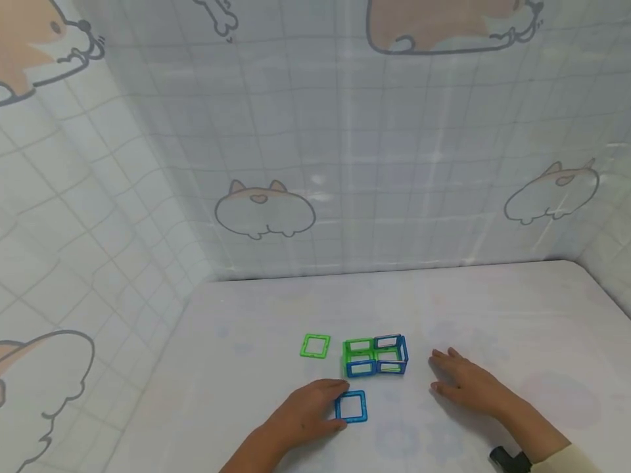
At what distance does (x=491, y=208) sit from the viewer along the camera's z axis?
2.007ft

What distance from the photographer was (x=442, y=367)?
532 mm

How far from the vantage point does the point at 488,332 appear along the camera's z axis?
594mm

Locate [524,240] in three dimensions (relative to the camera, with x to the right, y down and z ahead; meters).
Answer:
(0.506, 0.010, 0.686)

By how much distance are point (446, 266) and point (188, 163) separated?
0.644 meters

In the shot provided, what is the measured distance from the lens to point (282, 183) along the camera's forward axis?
596 millimetres

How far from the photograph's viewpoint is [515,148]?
0.514 metres

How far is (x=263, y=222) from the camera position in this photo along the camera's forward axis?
67.8 centimetres

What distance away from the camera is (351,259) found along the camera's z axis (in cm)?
76.4

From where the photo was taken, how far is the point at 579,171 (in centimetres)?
54.8

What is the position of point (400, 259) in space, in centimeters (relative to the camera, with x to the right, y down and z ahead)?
(21.4, 6.3, 75.0)

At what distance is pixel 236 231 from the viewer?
0.705 m

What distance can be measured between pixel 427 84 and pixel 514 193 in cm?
31.3

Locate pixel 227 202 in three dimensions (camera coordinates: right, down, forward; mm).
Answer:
(-176, -76, 644)

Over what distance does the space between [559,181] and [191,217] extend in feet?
2.540

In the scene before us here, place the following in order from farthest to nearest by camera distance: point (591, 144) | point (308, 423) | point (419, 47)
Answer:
point (591, 144) > point (308, 423) > point (419, 47)

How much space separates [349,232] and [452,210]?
0.231 m

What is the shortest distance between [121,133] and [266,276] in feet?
1.519

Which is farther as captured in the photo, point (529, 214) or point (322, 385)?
point (529, 214)

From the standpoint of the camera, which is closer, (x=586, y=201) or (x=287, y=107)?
(x=287, y=107)

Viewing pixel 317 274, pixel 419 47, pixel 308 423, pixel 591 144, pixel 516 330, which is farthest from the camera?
pixel 317 274

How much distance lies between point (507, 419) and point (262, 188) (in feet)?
1.908

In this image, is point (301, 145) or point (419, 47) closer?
point (419, 47)
